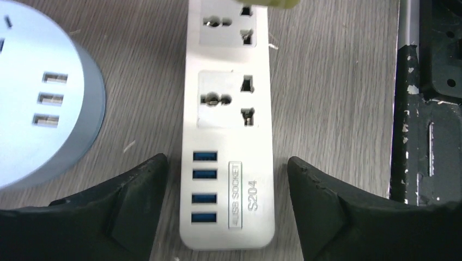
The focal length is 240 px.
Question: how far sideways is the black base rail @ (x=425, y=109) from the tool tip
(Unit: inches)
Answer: Something like 5.7 in to the right.

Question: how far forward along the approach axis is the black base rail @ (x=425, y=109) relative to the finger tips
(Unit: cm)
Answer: The black base rail @ (x=425, y=109) is 4.0 cm ahead.

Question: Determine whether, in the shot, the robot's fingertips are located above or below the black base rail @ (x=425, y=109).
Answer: In the shot, the robot's fingertips are below the black base rail @ (x=425, y=109).

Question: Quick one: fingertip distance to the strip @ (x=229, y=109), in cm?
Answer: Around 3.6 cm to the strip @ (x=229, y=109).

